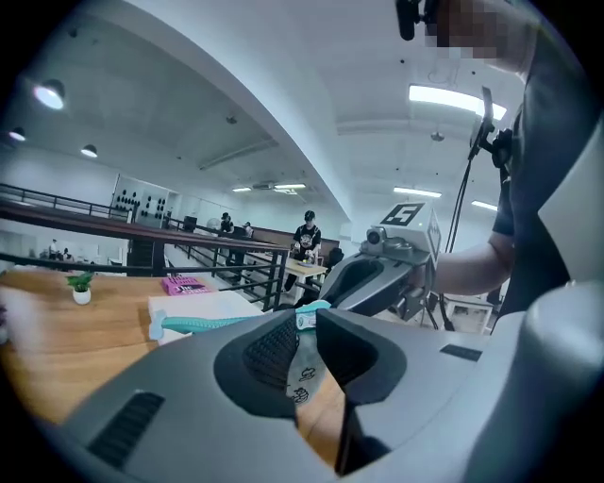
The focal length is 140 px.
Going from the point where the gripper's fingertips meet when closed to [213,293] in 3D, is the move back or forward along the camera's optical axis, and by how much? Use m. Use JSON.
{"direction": "forward", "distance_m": 0.367}

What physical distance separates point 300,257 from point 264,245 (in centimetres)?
121.9

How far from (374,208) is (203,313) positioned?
5.138m

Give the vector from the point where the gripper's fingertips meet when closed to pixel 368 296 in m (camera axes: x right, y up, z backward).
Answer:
(0.053, 0.000, -0.012)

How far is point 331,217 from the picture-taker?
17.128ft

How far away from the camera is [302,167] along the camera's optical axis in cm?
193.7

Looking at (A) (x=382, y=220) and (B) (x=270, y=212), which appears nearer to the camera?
(A) (x=382, y=220)

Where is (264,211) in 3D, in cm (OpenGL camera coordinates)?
(-165.4, 122.3, -591.4)

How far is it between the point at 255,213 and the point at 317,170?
4.634 m

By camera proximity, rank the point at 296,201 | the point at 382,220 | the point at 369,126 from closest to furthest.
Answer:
the point at 382,220, the point at 369,126, the point at 296,201

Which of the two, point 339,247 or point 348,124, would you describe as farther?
point 339,247

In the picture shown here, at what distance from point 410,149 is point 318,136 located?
219.4cm

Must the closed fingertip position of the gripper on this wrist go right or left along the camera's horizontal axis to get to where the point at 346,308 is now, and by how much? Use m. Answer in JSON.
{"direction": "right", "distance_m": 0.031}

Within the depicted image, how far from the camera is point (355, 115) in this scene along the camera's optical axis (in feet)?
6.945

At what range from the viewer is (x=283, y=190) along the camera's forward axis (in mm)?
4959

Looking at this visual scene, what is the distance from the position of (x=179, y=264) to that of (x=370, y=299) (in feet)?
14.335

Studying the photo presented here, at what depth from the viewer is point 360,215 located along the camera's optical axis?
15.434 feet

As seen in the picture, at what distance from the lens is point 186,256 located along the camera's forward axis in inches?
124.00

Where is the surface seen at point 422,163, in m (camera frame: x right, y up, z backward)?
(2.894, 1.872, -2.626)

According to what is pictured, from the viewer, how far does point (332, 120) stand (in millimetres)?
2215

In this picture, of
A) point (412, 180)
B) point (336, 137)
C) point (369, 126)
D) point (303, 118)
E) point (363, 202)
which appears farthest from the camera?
point (363, 202)

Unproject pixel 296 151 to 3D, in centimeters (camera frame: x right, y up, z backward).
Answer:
(-8.1, 108.3, -156.9)

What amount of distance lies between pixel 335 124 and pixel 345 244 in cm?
368.3

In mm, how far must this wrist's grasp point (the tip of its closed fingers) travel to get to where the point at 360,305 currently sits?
45

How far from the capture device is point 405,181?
3543 millimetres

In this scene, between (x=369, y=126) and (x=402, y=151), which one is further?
(x=402, y=151)

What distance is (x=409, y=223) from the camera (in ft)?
0.502
